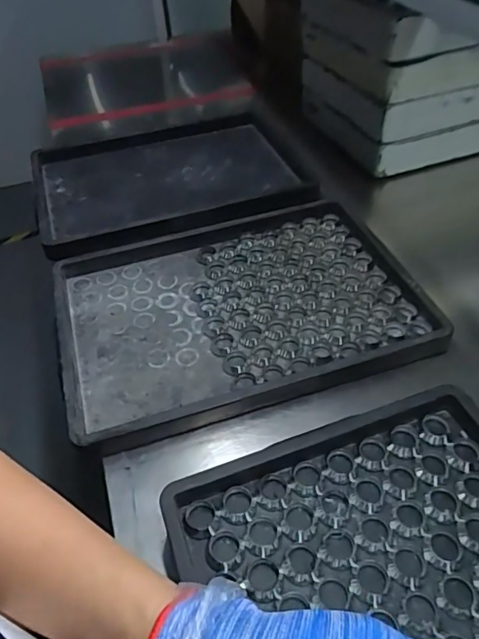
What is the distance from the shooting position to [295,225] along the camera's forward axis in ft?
3.114

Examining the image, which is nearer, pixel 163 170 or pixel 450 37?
pixel 450 37

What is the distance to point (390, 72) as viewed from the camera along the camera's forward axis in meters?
0.936

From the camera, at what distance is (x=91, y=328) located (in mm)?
785

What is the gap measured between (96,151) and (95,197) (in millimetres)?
167

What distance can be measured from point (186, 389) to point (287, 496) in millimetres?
220

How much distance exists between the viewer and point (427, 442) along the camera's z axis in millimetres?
584

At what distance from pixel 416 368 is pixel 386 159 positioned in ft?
1.789

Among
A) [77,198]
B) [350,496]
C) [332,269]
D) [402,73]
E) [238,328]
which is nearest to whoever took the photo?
[350,496]

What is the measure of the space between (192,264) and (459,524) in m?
0.579

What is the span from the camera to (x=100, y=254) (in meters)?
0.878

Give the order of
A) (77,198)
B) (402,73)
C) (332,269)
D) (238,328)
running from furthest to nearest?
(77,198)
(402,73)
(332,269)
(238,328)

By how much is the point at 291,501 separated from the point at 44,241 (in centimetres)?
65.4

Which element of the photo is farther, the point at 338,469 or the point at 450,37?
the point at 450,37

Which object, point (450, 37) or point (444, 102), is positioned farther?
point (444, 102)

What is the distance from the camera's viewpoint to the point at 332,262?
879 mm

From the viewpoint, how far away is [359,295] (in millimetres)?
822

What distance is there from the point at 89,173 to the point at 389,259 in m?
0.721

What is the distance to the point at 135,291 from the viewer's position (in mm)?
847

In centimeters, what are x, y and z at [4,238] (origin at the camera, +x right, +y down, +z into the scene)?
(-113.2, -39.0, 237.1)

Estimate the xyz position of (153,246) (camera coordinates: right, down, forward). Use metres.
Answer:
(-0.157, -0.133, 0.899)

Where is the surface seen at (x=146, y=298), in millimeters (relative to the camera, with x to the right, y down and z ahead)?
(-158, -35, 832)

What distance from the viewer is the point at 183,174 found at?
1.121 meters
